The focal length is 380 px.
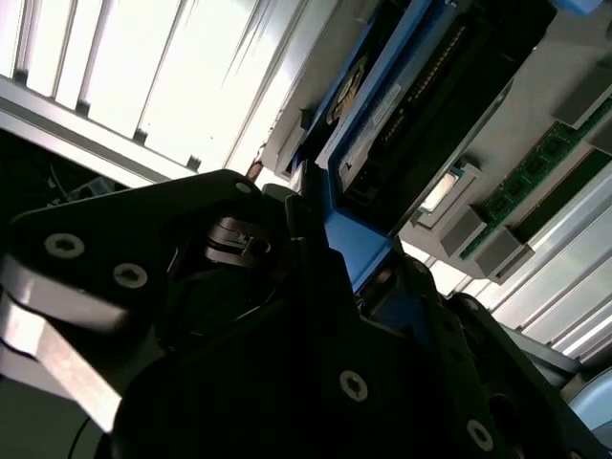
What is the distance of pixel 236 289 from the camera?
4.02 inches

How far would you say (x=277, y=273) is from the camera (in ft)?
0.351

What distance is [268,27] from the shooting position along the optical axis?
0.737 ft

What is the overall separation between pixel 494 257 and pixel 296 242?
0.764ft

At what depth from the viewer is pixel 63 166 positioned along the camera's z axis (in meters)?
1.135

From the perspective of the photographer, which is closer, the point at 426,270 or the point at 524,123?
the point at 426,270

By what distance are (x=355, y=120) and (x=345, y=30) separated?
4.01 inches

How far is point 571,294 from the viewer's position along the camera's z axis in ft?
1.064

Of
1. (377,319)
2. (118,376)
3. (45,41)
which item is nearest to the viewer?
(118,376)

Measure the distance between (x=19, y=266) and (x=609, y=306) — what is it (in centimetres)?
42.1

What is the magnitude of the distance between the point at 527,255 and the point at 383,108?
201 millimetres

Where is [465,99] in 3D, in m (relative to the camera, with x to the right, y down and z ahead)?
(0.049, -0.039, 0.115)

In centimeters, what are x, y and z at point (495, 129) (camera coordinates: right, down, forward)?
(12.5, -6.4, 24.5)

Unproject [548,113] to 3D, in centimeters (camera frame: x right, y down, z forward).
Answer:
(15.6, -7.3, 23.9)

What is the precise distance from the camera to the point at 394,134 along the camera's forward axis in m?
0.126

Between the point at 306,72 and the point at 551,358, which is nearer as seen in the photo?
the point at 306,72

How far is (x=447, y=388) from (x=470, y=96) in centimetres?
8.5

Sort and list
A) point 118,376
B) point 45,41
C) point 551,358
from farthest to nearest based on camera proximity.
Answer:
point 551,358
point 45,41
point 118,376

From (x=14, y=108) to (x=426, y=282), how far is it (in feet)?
0.933

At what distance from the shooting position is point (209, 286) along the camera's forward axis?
100 millimetres

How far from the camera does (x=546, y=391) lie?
9.6 cm

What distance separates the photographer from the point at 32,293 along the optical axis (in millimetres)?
63

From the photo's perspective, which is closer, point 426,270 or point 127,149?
point 426,270
